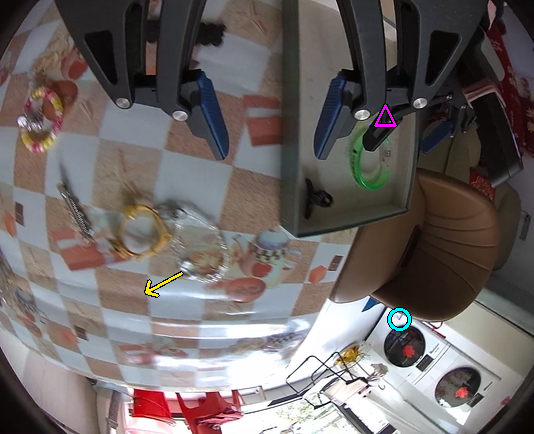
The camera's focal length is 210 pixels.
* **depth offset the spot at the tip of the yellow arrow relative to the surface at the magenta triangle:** 4.8 cm.
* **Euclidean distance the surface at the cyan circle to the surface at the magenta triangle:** 222.5 cm.
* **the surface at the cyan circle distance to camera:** 155.2 cm.
